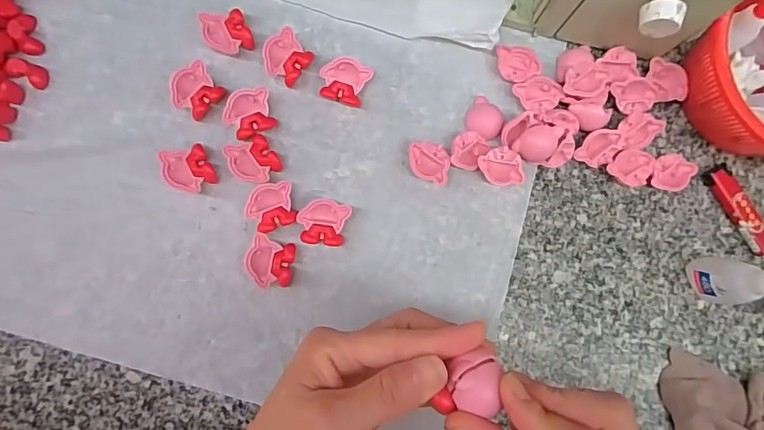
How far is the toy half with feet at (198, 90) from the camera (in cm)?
34.0
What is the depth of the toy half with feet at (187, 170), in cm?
33.4
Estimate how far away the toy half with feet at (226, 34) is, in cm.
34.5
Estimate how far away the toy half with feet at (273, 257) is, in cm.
33.1
